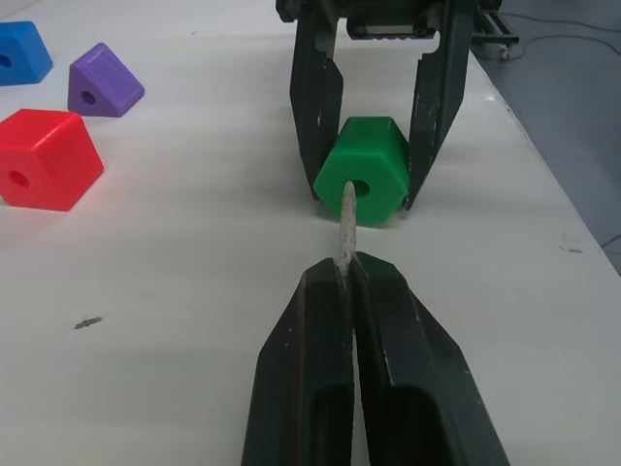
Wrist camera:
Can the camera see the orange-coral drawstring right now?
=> No.
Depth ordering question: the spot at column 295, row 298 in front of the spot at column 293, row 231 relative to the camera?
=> Yes.
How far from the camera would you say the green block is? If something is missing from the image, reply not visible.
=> 13.5 cm.
